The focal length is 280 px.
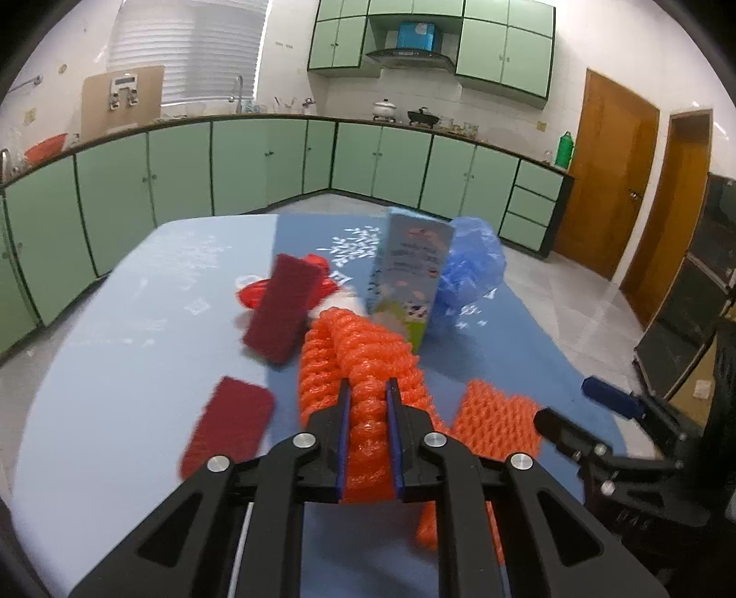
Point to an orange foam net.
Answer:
[359, 354]

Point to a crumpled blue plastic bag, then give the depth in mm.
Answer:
(469,272), 210 mm

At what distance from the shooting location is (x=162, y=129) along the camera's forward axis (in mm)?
960

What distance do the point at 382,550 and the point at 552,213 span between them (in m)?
2.366

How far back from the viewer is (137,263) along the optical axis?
0.307 meters

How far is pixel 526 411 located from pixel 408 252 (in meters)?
0.146

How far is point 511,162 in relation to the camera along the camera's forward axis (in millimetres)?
1736

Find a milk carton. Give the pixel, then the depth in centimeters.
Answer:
(410, 285), 21.8 centimeters

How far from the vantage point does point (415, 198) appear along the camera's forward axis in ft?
7.483

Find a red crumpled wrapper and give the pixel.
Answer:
[253,295]

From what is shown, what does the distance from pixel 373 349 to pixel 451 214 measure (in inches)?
92.54

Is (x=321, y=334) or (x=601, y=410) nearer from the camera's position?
(x=321, y=334)

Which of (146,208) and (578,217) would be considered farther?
(578,217)

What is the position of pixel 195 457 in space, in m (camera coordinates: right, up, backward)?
(-0.102, -0.085, -0.127)

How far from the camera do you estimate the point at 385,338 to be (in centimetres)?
14.2

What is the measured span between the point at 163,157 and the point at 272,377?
1.628 metres

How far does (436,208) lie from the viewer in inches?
88.29

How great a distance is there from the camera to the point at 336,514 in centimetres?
13.0

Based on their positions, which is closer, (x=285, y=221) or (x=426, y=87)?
(x=285, y=221)

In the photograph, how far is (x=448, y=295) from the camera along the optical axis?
0.710 ft

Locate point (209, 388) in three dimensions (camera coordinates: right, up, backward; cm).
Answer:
(-12.1, -5.8, -18.6)
